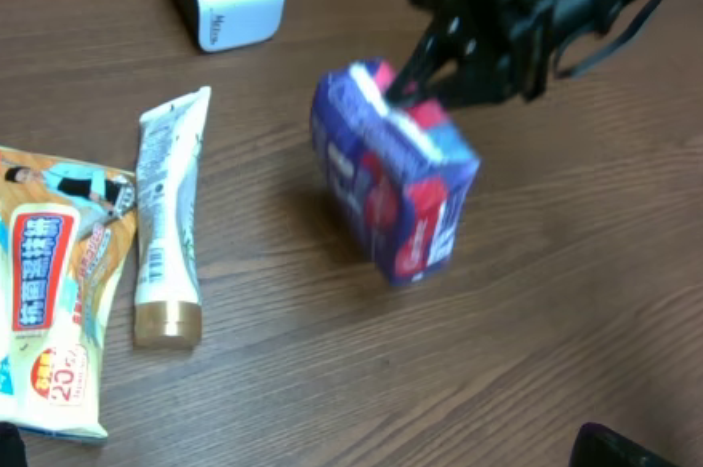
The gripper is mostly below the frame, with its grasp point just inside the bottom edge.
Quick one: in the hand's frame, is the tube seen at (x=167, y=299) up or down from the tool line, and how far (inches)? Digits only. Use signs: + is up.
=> -4
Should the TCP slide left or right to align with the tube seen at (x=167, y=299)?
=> left
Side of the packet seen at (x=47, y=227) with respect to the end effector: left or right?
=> left
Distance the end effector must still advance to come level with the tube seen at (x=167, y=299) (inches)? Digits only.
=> 10
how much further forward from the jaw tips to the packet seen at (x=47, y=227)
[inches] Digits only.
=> 10
